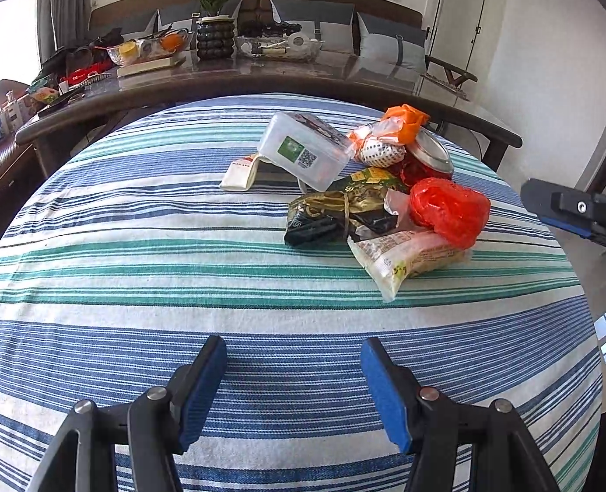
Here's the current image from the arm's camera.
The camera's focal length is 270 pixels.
| distance between the striped counter located at <122, 272> and the spot at pixel <93, 251> | 0.037m. |
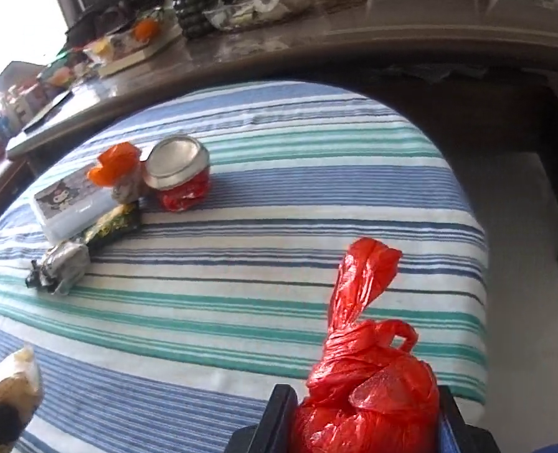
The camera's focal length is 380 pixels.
| distance between the spot at pixel <272, 112> and the spot at pixel <416, 88> | 0.498m. |
